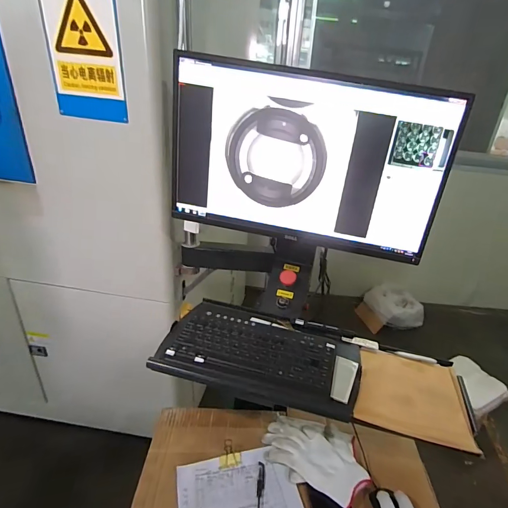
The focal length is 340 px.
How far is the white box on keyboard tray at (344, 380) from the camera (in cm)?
64.8
